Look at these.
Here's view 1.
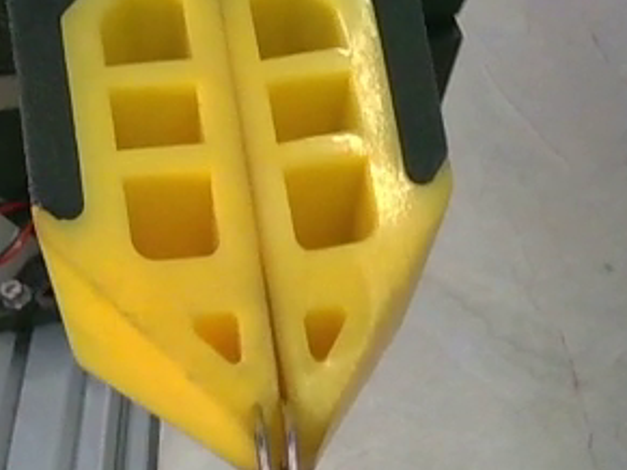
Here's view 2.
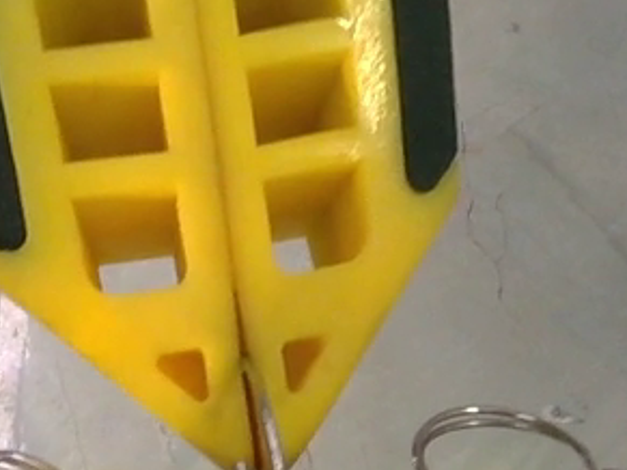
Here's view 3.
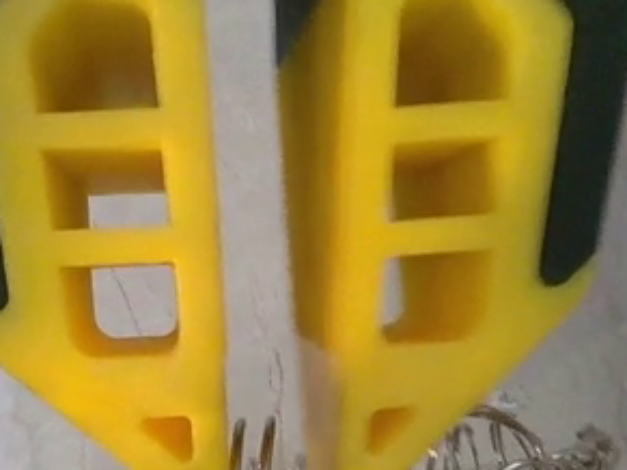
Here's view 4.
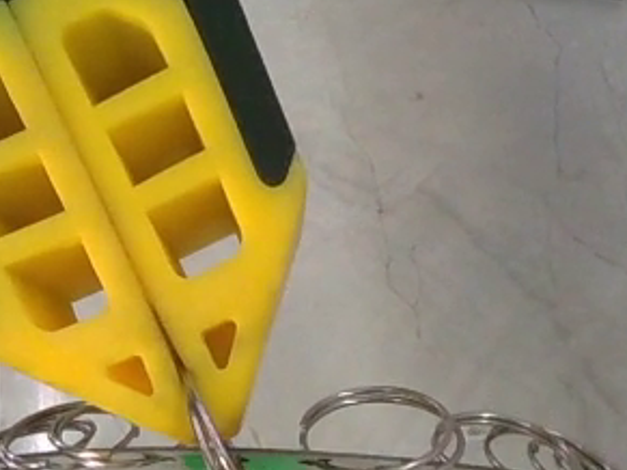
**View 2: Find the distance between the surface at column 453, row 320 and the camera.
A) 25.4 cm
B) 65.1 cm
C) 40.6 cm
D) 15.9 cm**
A

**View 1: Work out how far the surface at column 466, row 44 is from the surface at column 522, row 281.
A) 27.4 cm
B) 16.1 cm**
B

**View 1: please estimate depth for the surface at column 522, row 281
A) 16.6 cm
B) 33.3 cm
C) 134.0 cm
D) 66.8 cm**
B

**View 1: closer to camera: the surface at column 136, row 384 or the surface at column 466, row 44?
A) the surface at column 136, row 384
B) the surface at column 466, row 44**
A

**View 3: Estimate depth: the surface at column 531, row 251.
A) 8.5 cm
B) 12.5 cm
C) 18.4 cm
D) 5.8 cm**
A

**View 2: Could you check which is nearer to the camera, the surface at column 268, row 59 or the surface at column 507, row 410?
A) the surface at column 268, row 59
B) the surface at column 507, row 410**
A

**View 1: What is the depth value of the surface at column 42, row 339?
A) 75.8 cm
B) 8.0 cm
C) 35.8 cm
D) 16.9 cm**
C

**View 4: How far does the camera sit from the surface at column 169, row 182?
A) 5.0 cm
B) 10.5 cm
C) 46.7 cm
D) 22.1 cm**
B

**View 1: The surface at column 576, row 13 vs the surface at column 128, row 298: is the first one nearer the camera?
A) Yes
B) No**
B

